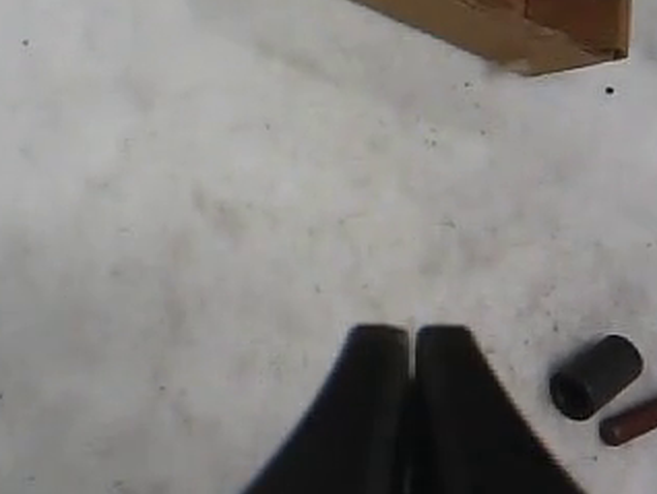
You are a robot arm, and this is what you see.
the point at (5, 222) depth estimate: 0.24 m.
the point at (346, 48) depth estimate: 0.31 m.
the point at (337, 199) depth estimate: 0.30 m.
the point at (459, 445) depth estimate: 0.09 m.
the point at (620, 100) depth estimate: 0.41 m.
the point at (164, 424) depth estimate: 0.26 m.
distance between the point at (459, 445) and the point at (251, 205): 0.20 m.
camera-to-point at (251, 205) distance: 0.28 m.
